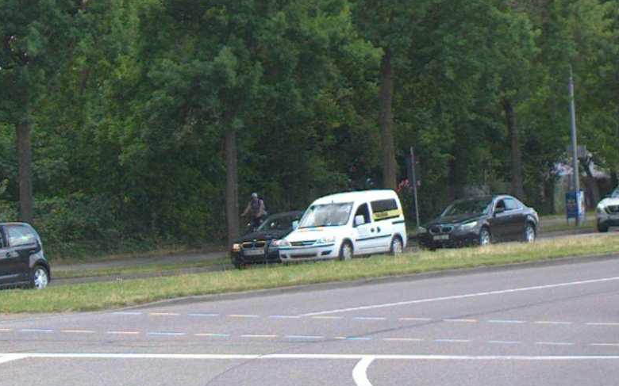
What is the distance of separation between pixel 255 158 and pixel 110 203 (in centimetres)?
557

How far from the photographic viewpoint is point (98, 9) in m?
64.1

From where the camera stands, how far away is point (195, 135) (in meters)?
78.4

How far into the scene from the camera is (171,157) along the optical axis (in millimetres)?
78551

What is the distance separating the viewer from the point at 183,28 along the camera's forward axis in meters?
71.9

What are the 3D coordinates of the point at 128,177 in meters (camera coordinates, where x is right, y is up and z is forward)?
(-5.27, 0.45, 78.98)

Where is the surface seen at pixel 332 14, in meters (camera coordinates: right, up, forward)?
(0.59, 4.80, 73.73)

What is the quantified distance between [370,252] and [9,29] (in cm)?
1213

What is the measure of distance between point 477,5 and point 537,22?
2.31 m

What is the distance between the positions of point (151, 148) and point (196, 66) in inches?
103

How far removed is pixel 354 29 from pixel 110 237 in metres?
9.33

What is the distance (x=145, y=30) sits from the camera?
2543 inches

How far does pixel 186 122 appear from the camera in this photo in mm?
71786

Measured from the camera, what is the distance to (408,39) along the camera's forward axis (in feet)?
255

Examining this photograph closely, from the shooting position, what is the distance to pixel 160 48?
7400 cm

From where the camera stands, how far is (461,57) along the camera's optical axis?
77.9 metres

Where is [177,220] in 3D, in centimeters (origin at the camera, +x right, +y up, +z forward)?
(-388, -80, 7988)
